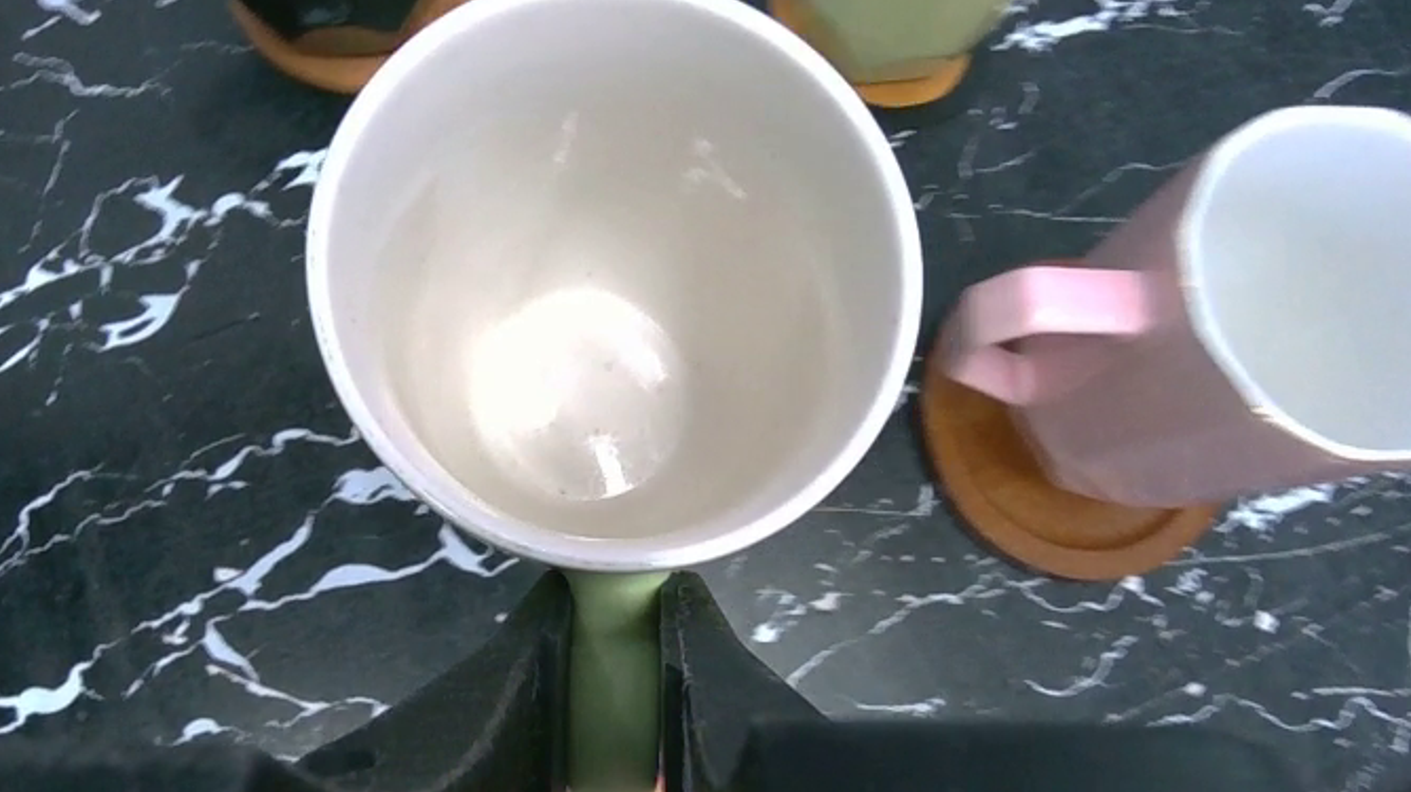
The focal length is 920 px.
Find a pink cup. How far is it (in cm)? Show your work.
Position in the image: (1293, 334)
Edge pixels: (1168, 185), (1341, 475)
Size in the image = sqrt((1341 - 1168)**2 + (475 - 185)**2) = 338 px
Real size ~ 7.3 cm
Depth = focal length * real size / size in the image = 920 * 7.3 / 338 = 19.9 cm
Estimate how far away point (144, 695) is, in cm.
26.5
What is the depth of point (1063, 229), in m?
0.325
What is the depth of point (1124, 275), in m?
0.203
